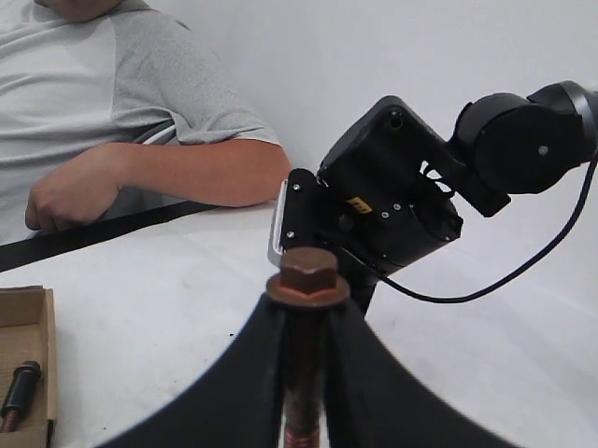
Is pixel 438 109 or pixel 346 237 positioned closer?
pixel 346 237

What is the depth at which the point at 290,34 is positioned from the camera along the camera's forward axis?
0.841 metres

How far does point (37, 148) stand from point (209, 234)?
30.9cm

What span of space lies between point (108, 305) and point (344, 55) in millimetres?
546

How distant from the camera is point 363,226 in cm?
34.4

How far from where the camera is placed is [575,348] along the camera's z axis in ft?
1.955

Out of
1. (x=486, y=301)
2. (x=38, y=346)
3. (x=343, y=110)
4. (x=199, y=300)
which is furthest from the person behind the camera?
(x=343, y=110)

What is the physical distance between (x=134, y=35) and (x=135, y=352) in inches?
20.21

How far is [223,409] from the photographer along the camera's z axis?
68 millimetres

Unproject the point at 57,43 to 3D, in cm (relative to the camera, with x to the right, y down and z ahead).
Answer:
(-38.2, -25.4, 73.6)

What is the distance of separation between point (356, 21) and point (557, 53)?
30.3cm

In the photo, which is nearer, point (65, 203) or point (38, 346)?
point (38, 346)

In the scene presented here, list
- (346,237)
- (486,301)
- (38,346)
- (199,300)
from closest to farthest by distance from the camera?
(346,237), (38,346), (199,300), (486,301)

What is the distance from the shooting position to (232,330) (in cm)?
49.5

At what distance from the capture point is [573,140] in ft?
0.953

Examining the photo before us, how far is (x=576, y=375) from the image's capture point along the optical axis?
54.6 cm

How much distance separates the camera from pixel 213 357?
454 mm

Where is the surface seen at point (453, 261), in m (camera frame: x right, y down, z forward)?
(0.247, 0.093, 0.744)

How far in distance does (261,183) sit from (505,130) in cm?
47.3

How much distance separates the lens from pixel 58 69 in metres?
0.713

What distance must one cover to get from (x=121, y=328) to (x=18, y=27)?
0.575 metres

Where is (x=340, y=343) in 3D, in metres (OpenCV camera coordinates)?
(0.008, 0.028, 0.091)

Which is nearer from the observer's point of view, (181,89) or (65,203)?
(65,203)
